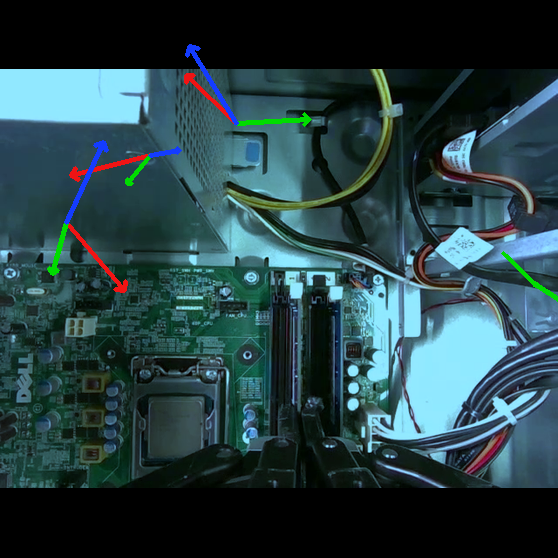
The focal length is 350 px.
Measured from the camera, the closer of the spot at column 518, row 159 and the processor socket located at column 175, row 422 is the spot at column 518, row 159.
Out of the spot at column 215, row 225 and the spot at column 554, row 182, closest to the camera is the spot at column 215, row 225.
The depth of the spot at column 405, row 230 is 21 centimetres.
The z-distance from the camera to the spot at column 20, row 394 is 19 centimetres.
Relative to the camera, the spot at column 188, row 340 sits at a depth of 19 centimetres.
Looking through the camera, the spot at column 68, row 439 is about 19 centimetres away.
